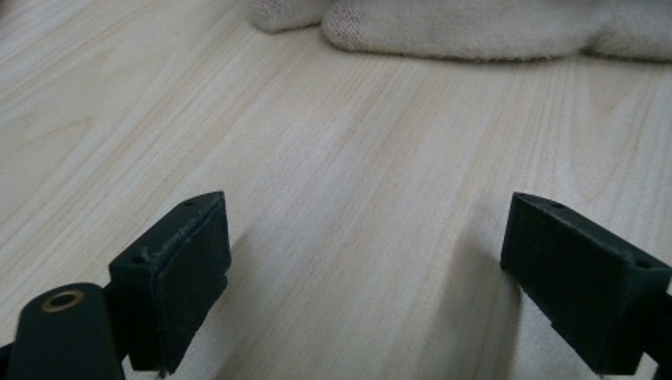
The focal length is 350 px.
**Tell me the distance between the surface at (x=603, y=309) and the surface at (x=431, y=243). Use mm. Tell me briefly.**
Roughly 49 mm.

**Tell me the distance between the surface at (x=29, y=189) and the surface at (x=254, y=252). Use mm. Tell me briefly.**
Roughly 80 mm.

**Tell me the distance between the surface at (x=246, y=220) and the surface at (x=295, y=138). Use mm. Tell me briefly.**
Roughly 35 mm.

